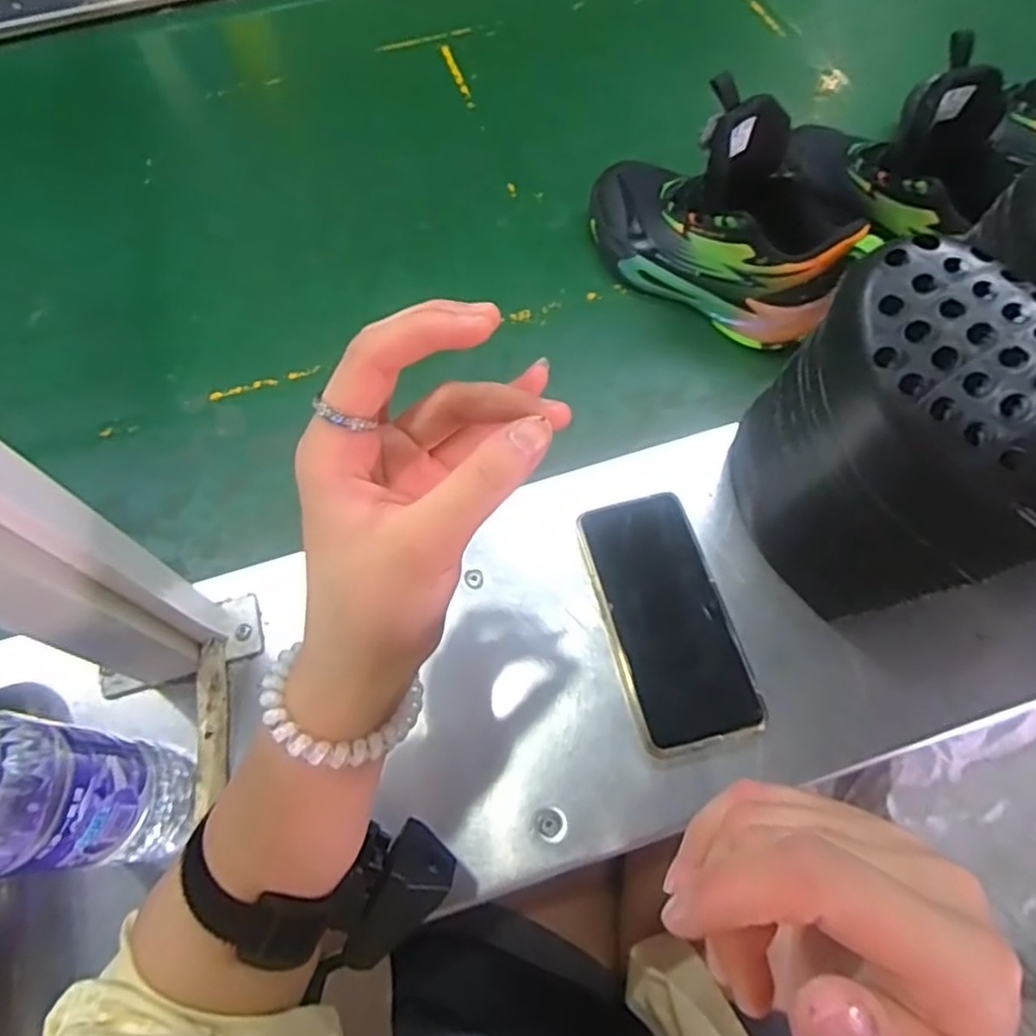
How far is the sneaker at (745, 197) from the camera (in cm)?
55.9
